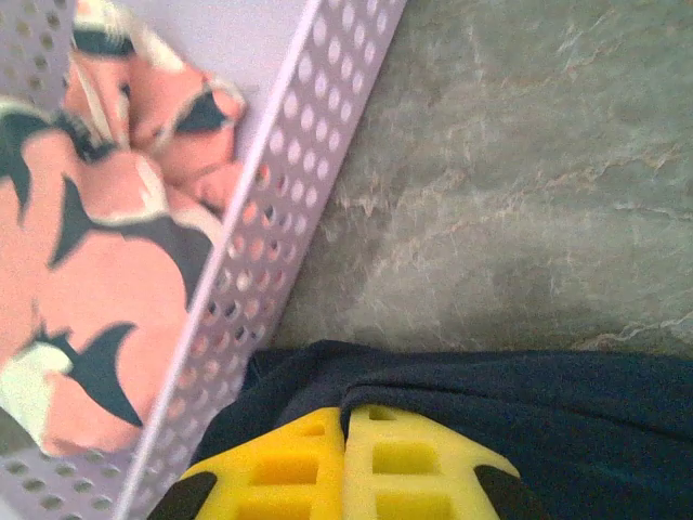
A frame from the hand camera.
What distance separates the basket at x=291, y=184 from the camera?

Maybe 18.4 cm.

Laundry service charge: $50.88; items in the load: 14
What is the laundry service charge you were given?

$50.88

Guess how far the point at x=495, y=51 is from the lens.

That's 19.9 cm.

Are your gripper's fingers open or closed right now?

Closed

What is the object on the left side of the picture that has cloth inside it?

A light purple plastic basket

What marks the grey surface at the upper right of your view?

Pale, stone-like veins

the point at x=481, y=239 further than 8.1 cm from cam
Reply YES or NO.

YES

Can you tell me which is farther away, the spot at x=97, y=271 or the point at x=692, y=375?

Probably the spot at x=97, y=271.

